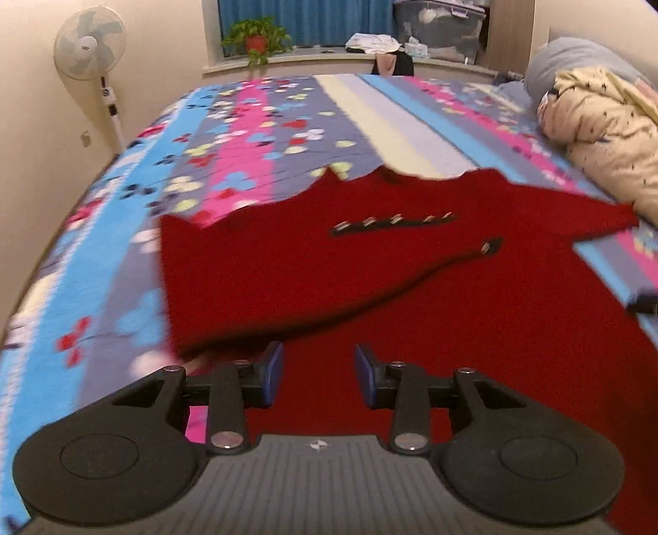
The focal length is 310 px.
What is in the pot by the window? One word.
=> Plant
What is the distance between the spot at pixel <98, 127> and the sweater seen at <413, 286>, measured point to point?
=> Best guess: 2.031 m.
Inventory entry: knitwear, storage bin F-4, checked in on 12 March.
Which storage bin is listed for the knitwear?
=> Bin F-4
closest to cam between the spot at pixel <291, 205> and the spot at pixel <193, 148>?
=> That would be the spot at pixel <291, 205>.
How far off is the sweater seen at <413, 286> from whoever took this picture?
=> About 0.305 m.
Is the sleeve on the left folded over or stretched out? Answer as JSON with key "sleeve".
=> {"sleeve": "folded over"}
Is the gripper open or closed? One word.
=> Open
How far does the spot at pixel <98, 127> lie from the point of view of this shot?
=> It's roughly 1.376 m from the lens.
